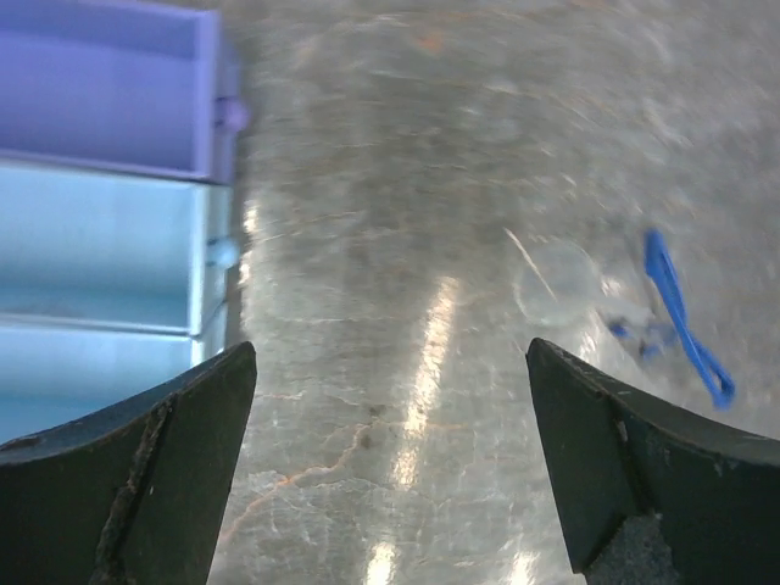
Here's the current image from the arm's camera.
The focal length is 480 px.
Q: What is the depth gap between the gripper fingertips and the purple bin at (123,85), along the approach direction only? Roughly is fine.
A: About 19 cm, forward only.
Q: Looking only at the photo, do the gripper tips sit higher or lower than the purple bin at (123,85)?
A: In the photo, the gripper tips appear lower than the purple bin at (123,85).
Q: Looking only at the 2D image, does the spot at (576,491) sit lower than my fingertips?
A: Yes.
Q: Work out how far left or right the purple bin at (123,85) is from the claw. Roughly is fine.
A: Just about 16 cm to the left.
